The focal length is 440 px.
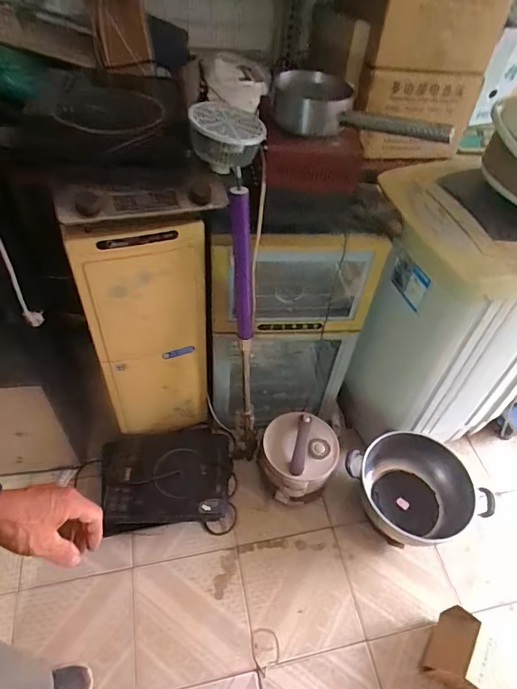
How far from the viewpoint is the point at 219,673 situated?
1108 millimetres

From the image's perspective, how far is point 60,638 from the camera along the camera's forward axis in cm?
112.2

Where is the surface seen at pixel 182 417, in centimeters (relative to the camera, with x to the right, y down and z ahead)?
(-25.1, 24.2, 145.6)

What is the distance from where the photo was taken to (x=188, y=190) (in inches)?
33.21

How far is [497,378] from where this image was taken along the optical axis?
4.179 feet

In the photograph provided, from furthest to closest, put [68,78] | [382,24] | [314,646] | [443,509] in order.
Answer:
[443,509], [314,646], [382,24], [68,78]

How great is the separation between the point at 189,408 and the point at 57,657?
720 millimetres

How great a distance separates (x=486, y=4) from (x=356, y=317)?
2.614ft

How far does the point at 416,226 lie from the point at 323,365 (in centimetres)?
50.6

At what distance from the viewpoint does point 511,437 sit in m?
1.587

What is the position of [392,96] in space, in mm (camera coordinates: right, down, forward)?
(336, -622, 1100)

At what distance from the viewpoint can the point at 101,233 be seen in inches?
34.14

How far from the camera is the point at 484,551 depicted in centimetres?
136.6

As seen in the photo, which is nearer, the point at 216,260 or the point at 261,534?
the point at 216,260

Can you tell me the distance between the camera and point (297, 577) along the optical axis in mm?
1269

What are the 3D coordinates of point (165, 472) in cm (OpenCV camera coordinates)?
(-28.0, 38.5, 131.5)

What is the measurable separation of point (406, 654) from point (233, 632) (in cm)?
46.8

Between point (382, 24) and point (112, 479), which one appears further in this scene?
point (112, 479)

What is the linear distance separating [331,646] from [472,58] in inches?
63.40

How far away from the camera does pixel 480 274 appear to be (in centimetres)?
100.6

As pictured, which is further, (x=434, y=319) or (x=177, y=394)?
(x=177, y=394)

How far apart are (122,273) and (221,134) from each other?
14.26 inches

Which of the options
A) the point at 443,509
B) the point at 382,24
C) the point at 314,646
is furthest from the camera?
the point at 443,509
